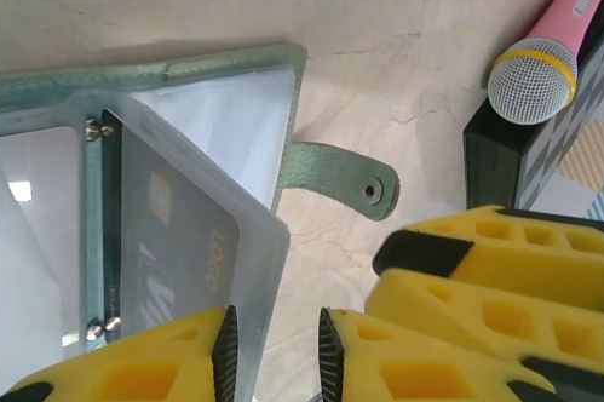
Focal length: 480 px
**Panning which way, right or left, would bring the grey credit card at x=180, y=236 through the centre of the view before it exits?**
left

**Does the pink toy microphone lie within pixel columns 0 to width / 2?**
no

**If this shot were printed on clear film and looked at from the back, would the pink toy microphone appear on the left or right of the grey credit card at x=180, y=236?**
left

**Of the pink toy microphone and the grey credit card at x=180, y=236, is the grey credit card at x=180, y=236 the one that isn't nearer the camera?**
no

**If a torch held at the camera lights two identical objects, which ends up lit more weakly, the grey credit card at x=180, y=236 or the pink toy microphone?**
the pink toy microphone

